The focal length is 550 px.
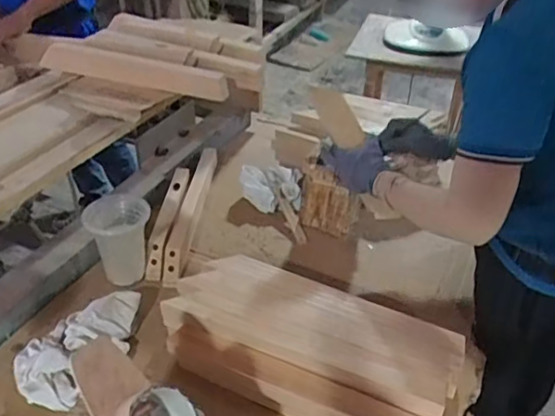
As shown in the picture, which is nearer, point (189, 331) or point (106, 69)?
point (189, 331)

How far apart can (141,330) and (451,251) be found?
0.619 metres

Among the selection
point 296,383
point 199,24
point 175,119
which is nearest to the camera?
point 296,383

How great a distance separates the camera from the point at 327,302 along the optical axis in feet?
2.884

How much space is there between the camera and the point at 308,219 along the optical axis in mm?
1161

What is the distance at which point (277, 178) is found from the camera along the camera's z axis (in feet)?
4.037

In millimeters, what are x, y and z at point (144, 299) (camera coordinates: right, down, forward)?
(-233, 160, 967)

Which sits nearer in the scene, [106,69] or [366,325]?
[366,325]

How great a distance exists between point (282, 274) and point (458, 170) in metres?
0.327

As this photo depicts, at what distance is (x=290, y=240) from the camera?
44.53 inches

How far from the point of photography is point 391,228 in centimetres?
119.8

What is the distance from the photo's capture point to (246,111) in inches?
57.50

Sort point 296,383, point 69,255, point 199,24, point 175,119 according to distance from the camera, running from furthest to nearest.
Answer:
point 175,119 > point 199,24 > point 69,255 > point 296,383

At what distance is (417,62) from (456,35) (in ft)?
0.779

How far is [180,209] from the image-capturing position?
1.127 m

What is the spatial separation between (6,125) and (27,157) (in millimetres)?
112

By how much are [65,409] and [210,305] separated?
248mm

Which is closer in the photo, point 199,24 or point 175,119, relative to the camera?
point 199,24

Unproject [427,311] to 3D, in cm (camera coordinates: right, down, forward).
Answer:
(27.7, 19.1, 101.8)

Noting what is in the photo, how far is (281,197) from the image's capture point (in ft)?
3.904

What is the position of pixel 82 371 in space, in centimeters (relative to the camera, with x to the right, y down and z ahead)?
(-20.7, 17.4, 58.5)

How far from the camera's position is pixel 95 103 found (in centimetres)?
98.8

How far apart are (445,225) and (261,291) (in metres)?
0.309
